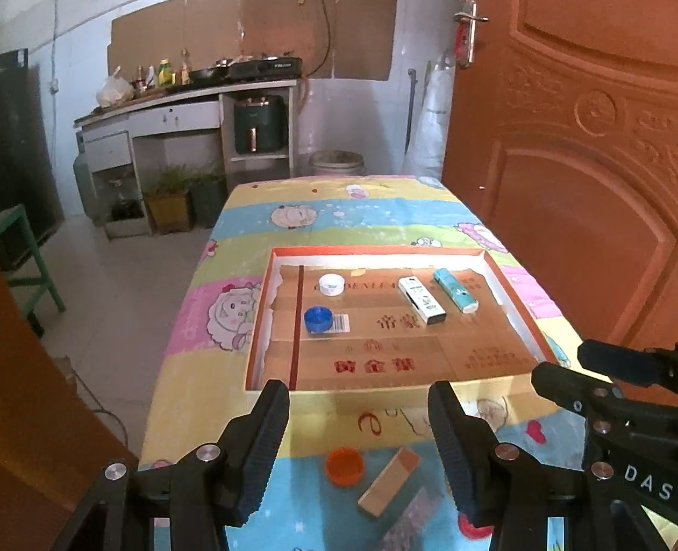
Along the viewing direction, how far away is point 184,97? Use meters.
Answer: About 1.24 meters
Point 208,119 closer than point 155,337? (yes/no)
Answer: No
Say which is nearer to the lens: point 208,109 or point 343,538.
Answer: Point 343,538
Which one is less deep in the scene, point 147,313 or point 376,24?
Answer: Point 147,313
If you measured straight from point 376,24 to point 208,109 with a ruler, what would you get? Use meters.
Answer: About 1.07 meters
